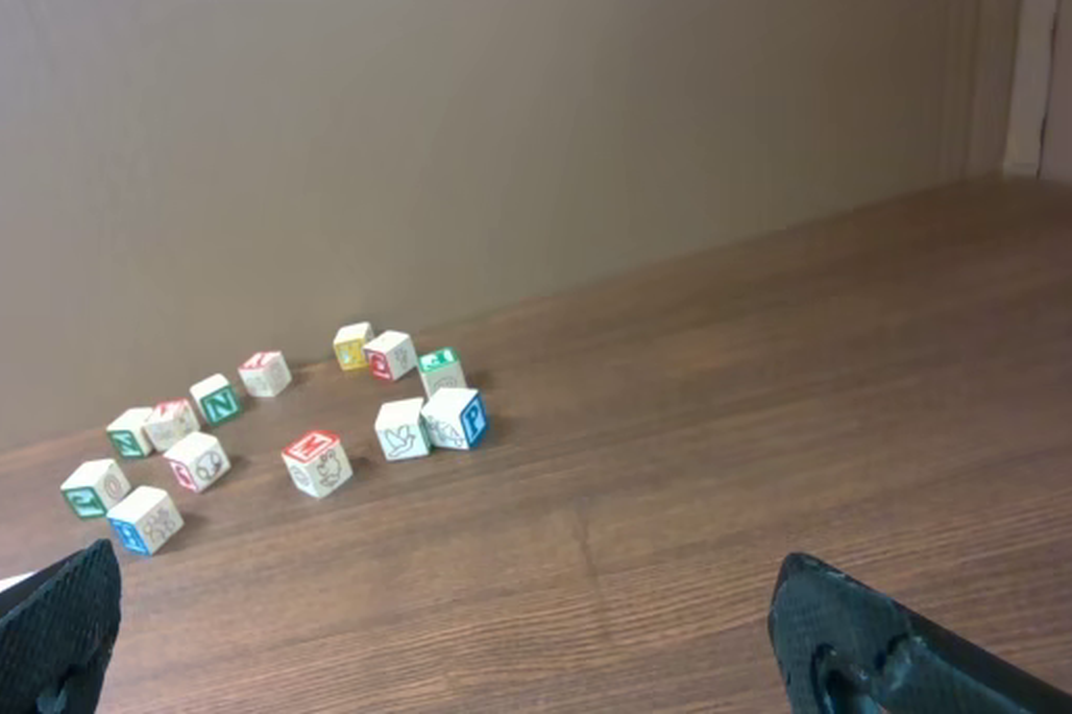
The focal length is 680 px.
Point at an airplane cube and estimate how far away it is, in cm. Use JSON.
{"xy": [144, 516], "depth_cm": 43.3}
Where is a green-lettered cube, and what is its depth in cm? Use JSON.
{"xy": [92, 487], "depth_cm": 48.8}
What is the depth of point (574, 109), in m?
0.57
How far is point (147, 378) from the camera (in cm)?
64.3
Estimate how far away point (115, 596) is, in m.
0.10
